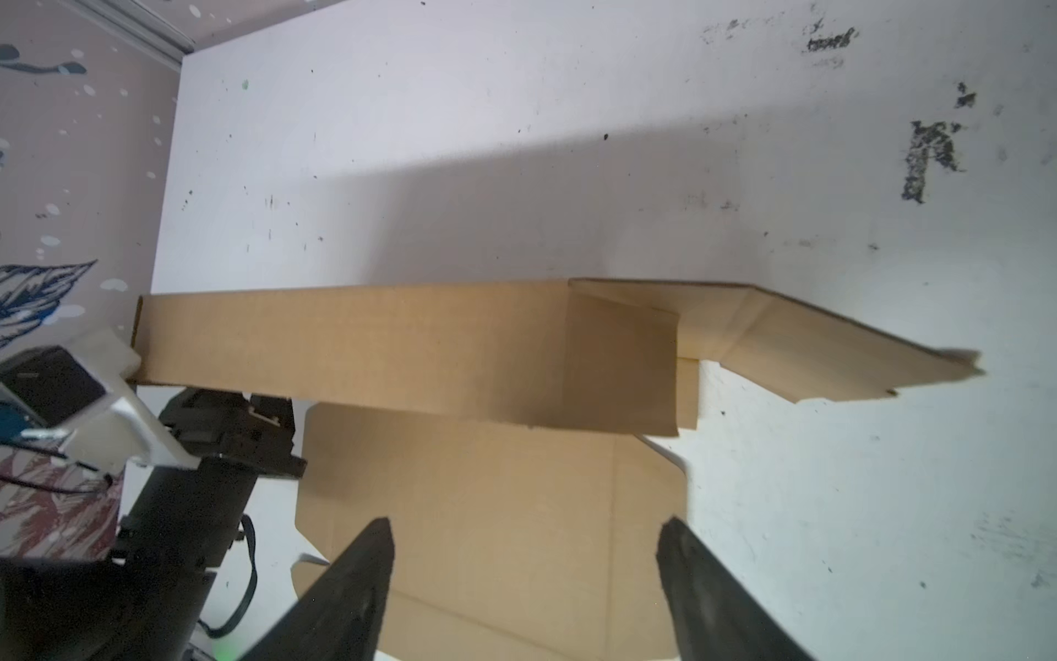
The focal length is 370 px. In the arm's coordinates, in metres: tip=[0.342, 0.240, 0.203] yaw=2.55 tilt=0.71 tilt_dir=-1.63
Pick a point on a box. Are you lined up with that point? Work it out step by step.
Box: at (497, 391)
Spot straight below the gripper: (629, 431)
Offset right in the picture ≈ -0.023 m
Offset up in the picture ≈ 0.033 m
Picture right, in the arm's axes = (cos(yaw), sin(yaw)) = (cos(2.55), sin(2.55)) = (-0.830, 0.558)
Picture up, in the arm's axes = (-sin(yaw), cos(yaw)) = (-0.558, -0.830)
Move = offset right × picture right + offset up × picture up = -0.023 × (-0.830, 0.558) + 0.033 × (-0.558, -0.830) = (0.001, -0.040) m
Goal = tip + move = (0.342, 0.240) + (0.001, -0.040) = (0.343, 0.200) m
Distance to move = √(0.001² + (-0.040)²) = 0.040 m
Lined up (within 0.02 m)? 0.040 ≥ 0.02, so no
